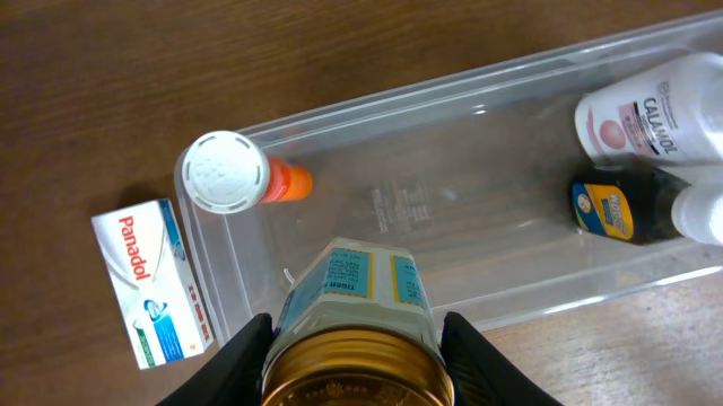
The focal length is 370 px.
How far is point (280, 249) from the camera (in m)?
0.294
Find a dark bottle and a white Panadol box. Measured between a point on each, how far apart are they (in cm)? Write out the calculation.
Dark bottle: pixel (636, 206), depth ~ 22.1 cm
White Panadol box: pixel (137, 230), depth ~ 26.8 cm
Gap across the image ~ 33.3 cm
Depth gap = 26.8 - 22.1 = 4.7 cm
Straight-line distance = sqrt(gap across the image**2 + depth gap**2) = sqrt(33.3**2 + 4.7**2) = 33.6 cm
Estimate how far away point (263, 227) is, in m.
0.293
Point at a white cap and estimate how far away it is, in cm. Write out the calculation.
Pixel: (224, 161)
Opposite edges: (182, 172), (268, 172)
Size in pixels = 268 - 182 = 86 px
True size ~ 3.6 cm
Distance = focal length * true size / size in pixels = 370 * 3.6 / 86 = 15.5 cm
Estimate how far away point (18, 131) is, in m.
0.292
